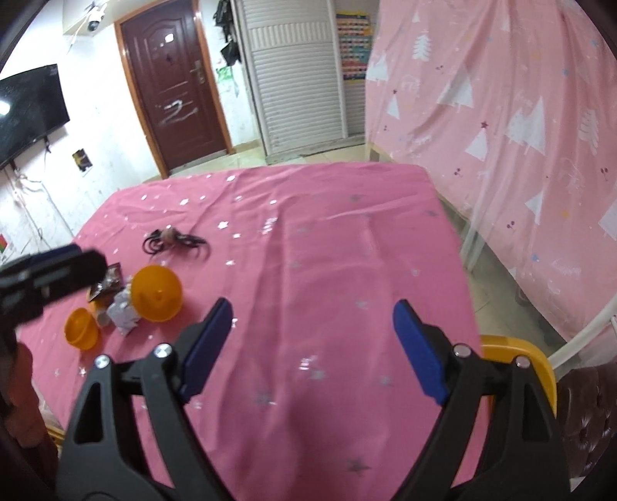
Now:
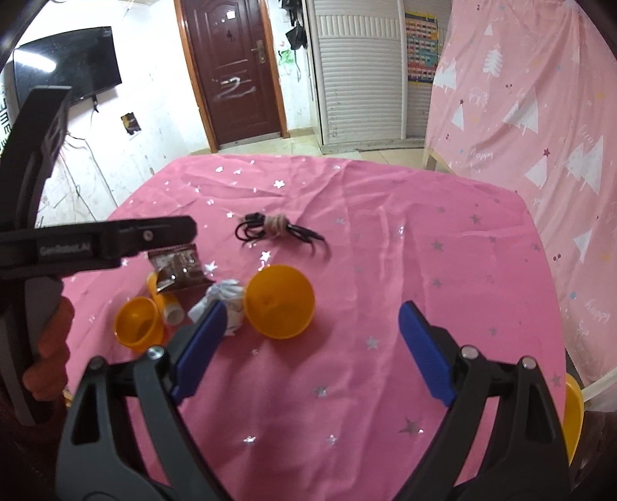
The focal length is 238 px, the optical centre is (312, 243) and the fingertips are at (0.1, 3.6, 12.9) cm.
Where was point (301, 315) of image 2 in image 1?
[173, 303]
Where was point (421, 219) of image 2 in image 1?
[296, 209]
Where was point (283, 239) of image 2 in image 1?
[177, 247]
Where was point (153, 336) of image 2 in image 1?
[87, 336]
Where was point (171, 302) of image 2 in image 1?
[99, 308]
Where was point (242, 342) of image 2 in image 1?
[143, 330]
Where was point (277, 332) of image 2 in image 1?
[156, 317]
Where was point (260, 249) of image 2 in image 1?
[161, 259]
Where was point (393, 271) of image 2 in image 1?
[255, 260]
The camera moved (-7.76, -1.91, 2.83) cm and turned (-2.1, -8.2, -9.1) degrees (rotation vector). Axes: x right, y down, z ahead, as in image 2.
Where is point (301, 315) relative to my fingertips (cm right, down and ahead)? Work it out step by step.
Same point in image 1: (173, 303)
Lens distortion: too large to triangulate
Depth: about 13.6 cm
Right of the camera: about -0.7 cm
Down from the camera: about 4.3 cm
From the fingertips = (right, down, depth) - fingertips = (-0.7, 4.3, 13.6) - (0.1, 3.6, 12.9) = (-0.8, 0.7, 0.7) cm
Would the fingertips close on that exact spot? yes
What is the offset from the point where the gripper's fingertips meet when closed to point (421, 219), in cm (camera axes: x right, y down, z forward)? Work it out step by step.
Same point in image 1: (296, 209)
Lens distortion: too large to triangulate
Depth: about 20.2 cm
Right of the camera: about 10.0 cm
Down from the camera: about -2.2 cm
From the fingertips = (right, down, depth) - fingertips = (10.0, -2.2, 20.2) - (0.1, 3.6, 12.9) = (9.9, -5.8, 7.3) cm
Would the fingertips close on that exact spot? no
